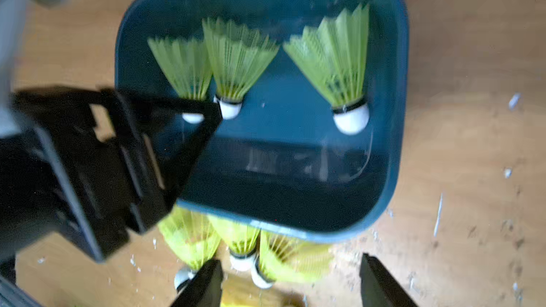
Query: Along the gripper's own up/down axis, how far is the shuttlecock at [242, 51] from the gripper's pointing line in meters? Positive means up.
Result: 0.06
Query: gripper pushed 0.3 m where it points... still short of the shuttlecock at [242, 51]? (yes/no)
Result: No.
Query: Do I correct left or right to get aligned with the shuttlecock at [242, 51]?
Result: left
